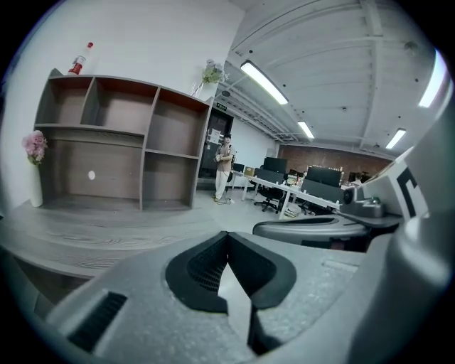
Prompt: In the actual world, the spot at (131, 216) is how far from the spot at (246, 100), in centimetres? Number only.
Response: 331.4

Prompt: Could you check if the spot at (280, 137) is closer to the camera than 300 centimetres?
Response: no

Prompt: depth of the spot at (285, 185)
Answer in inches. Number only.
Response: 81.5

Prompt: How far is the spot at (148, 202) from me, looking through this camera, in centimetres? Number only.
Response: 48.8

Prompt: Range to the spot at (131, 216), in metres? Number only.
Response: 0.345

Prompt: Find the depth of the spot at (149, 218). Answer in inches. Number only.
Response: 14.8

